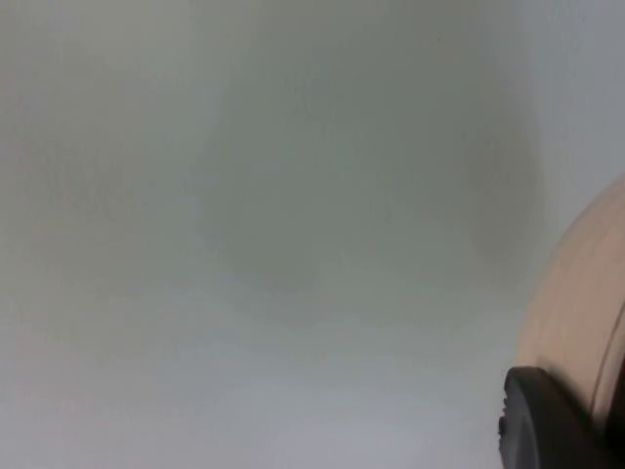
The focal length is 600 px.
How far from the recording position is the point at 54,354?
21.8cm

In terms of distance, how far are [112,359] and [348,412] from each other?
0.10 meters

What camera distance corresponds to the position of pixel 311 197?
24.1 centimetres

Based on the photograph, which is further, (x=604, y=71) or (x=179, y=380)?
(x=604, y=71)

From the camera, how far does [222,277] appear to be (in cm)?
23.3

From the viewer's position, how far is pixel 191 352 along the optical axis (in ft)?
0.76

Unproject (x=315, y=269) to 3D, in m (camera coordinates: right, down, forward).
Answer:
(0.000, 0.010, 0.242)

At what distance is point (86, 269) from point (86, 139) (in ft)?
0.15

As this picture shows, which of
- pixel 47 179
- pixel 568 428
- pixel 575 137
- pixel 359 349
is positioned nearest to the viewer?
pixel 568 428

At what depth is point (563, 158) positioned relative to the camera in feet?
0.88

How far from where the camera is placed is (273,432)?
23.9 cm

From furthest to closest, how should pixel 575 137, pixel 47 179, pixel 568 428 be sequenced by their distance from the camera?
pixel 575 137, pixel 47 179, pixel 568 428

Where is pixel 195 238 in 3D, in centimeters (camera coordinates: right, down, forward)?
(-4.6, -0.2, 23.0)

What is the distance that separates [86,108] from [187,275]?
0.07 metres

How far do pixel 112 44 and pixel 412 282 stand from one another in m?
0.15

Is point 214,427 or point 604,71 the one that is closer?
point 214,427

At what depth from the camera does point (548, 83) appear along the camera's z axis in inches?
10.48

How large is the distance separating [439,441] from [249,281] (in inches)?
4.23

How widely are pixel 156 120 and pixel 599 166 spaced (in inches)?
7.65

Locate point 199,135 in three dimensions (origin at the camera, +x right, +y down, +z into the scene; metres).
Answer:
(-0.044, -0.042, 0.229)

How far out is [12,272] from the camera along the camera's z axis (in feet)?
0.70

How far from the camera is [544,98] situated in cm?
26.6
